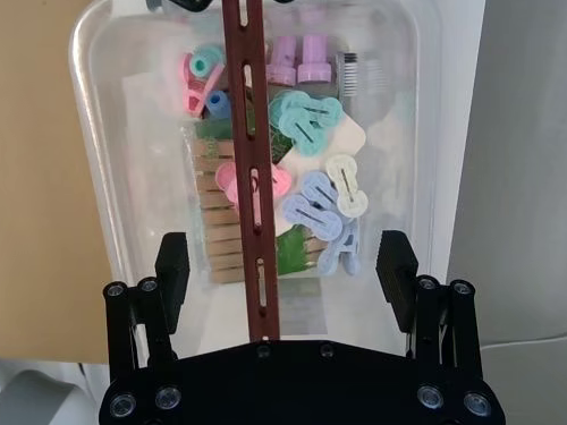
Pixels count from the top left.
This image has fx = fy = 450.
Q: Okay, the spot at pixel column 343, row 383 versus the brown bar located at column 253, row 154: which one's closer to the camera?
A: the spot at pixel column 343, row 383
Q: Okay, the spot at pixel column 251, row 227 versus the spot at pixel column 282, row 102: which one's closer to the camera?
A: the spot at pixel column 251, row 227
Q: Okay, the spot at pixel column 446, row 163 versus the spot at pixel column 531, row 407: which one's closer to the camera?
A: the spot at pixel column 446, row 163
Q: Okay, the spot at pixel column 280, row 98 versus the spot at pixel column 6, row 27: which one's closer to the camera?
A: the spot at pixel column 280, row 98
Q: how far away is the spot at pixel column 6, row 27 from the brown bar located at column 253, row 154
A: 33.8 centimetres
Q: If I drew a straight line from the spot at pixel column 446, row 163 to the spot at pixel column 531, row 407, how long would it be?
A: 131.4 centimetres
